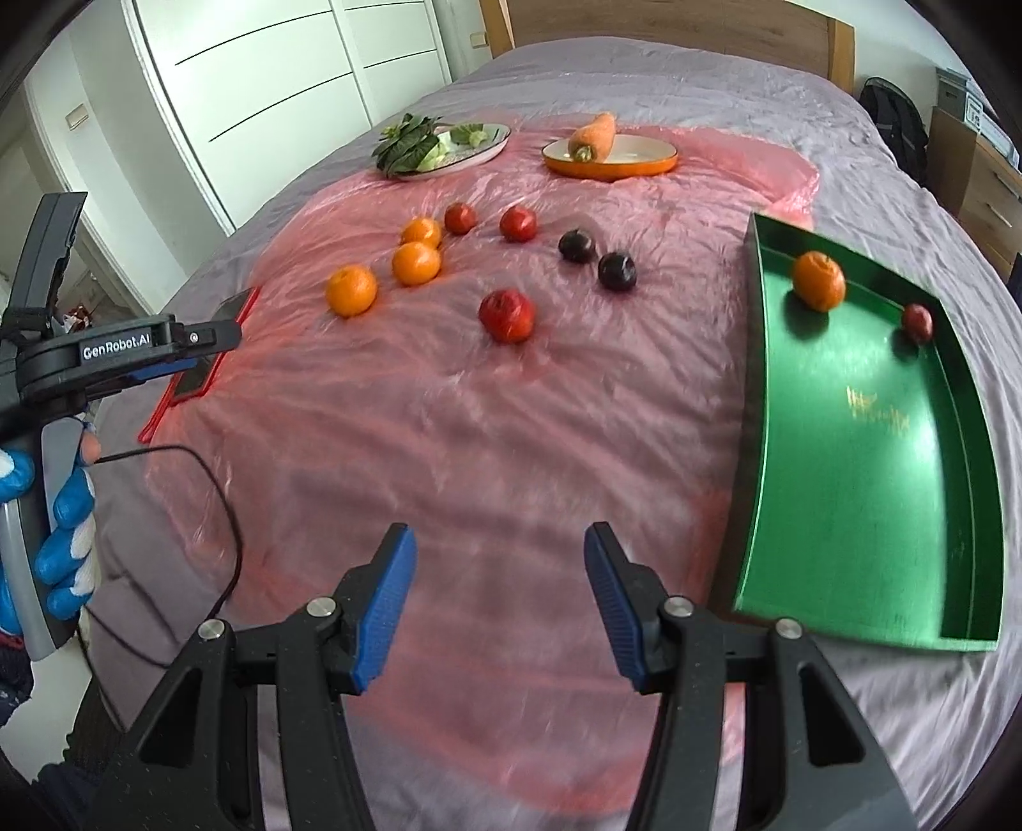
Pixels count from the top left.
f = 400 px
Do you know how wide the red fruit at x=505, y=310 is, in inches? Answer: 1.4 inches
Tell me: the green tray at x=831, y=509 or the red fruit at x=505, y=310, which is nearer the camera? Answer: That's the green tray.
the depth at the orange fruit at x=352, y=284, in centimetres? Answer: Estimated at 29.2 centimetres.
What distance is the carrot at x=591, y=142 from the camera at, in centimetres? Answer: It's about 35.3 centimetres away.
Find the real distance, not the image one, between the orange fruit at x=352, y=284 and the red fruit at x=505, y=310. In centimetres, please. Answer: 14.4 centimetres
